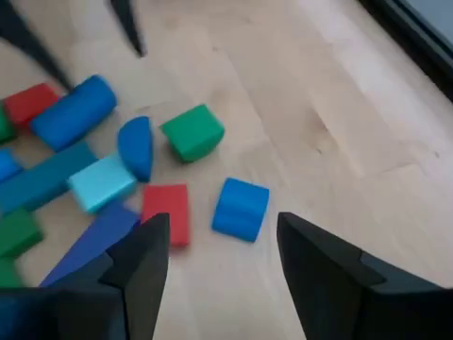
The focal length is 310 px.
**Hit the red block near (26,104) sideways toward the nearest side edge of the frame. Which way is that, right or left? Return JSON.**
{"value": "left"}

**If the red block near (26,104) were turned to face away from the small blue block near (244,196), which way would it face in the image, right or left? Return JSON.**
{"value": "left"}

